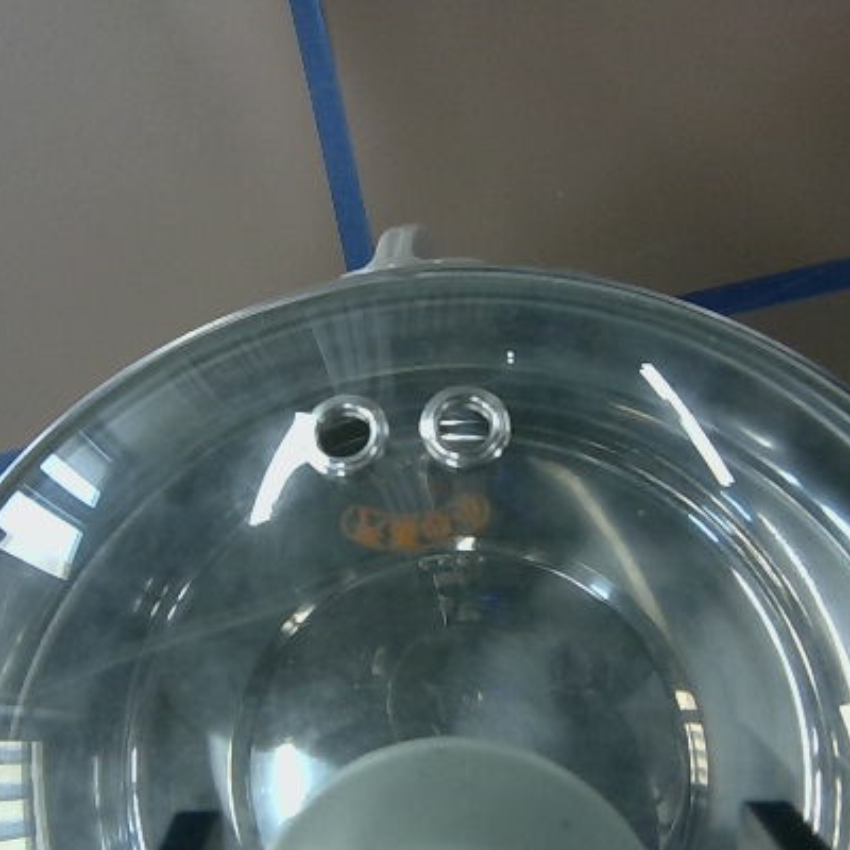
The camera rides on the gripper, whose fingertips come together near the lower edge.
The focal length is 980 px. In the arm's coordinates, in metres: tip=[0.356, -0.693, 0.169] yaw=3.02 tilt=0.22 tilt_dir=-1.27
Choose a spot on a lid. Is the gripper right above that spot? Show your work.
Lid: pixel (400, 445)
Where the gripper would land: (476, 838)
Gap right in the image: about -0.016 m
Gap up in the image: about 0.072 m
Image right, in the arm's axes = (cos(yaw), sin(yaw)) = (cos(3.02), sin(3.02)) = (-0.993, 0.121)
Image up, in the arm's axes = (-sin(yaw), cos(yaw)) = (-0.121, -0.993)
Move = gap right * image right + gap up * image up = -0.016 * (-0.993, 0.121) + 0.072 * (-0.121, -0.993) = (0.007, -0.073) m
Goal = tip + move = (0.356, -0.693) + (0.007, -0.073) = (0.363, -0.766) m
Length of the move = sqrt(0.007^2 + (-0.073)^2) = 0.073 m
Lined up (within 0.02 m)? 0.073 >= 0.02, so no
